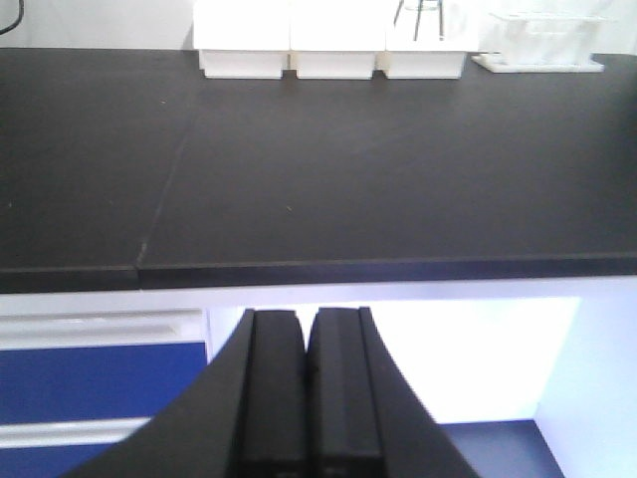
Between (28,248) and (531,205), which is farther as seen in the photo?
(531,205)

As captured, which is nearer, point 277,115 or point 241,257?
point 241,257

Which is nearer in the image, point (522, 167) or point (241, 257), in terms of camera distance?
point (241, 257)

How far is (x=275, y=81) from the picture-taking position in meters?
0.832

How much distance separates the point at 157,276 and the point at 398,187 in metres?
0.256

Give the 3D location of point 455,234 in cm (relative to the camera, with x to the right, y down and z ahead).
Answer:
(13.4, 1.5, 43.8)

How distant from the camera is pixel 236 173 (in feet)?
1.732

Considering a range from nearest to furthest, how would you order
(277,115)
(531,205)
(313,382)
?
1. (313,382)
2. (531,205)
3. (277,115)

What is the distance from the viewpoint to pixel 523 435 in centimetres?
111.0

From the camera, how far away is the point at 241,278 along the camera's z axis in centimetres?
40.1

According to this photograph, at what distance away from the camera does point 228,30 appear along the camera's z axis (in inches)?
31.51

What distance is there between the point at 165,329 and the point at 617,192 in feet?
1.559

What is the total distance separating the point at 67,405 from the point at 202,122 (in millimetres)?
366

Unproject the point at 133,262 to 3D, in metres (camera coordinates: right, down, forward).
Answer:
(-0.136, 0.036, 0.394)

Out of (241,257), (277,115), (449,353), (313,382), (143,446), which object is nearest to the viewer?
(143,446)

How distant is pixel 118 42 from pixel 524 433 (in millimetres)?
1210

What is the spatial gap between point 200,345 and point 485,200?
312mm

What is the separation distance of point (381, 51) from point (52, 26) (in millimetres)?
639

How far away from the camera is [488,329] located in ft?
3.140

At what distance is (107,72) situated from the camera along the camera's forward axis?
846 millimetres

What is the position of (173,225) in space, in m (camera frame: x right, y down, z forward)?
(-0.117, 0.007, 0.439)

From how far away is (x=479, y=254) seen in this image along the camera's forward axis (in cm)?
41.5

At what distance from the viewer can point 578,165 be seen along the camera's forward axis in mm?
567
